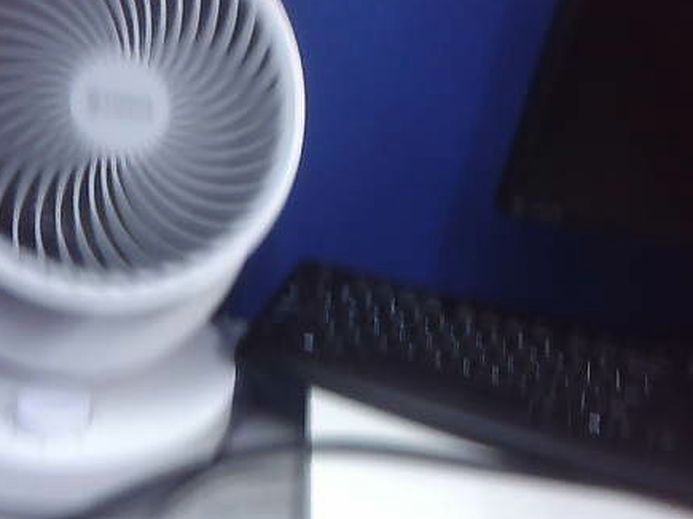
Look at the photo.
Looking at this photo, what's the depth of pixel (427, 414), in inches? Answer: 18.2 in
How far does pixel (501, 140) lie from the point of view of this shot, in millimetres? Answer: 586 mm
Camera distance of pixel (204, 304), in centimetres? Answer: 45.1 cm
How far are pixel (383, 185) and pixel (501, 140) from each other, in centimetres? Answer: 10.1 cm
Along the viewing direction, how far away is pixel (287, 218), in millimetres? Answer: 624 mm
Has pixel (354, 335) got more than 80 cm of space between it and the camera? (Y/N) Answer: N
